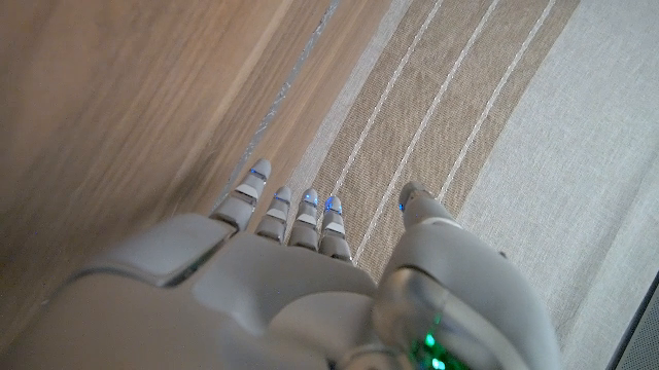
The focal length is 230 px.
**How far are the surface at x=422, y=38 and the surface at x=422, y=62 from each other?**
approx 2.0in

**Is the surface at x=422, y=38 less than 10in from the camera? (Y/N)**
N

**Is the surface at x=480, y=132 nearer the camera than the surface at x=195, y=188, or is it the reverse?**
The surface at x=195, y=188 is closer.

**Check: the surface at x=546, y=280 nearer than 50in to camera? (Y/N)**
Y

**For this image, is the camera closer to the surface at x=162, y=32 or not, when compared with the surface at x=477, y=44? (Y/N)**
Y

